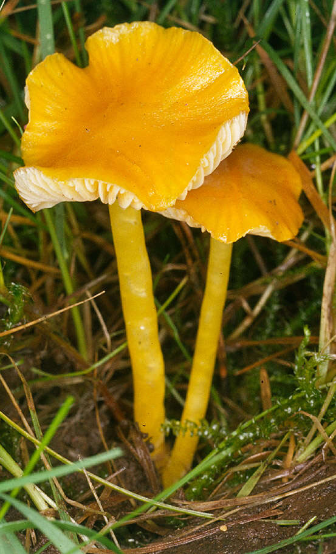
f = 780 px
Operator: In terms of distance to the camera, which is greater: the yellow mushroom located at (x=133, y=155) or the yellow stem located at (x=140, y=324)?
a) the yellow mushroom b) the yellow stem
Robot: b)
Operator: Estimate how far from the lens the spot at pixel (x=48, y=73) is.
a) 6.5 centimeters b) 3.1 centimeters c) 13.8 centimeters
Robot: c)
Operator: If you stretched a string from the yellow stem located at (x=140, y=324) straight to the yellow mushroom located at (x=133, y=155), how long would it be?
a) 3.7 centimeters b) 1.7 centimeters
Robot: a)
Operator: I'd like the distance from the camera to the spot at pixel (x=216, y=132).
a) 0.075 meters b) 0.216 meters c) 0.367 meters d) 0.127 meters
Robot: d)
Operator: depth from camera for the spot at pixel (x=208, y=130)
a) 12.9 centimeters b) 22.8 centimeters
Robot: a)
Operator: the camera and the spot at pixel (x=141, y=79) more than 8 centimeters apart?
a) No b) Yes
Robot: b)
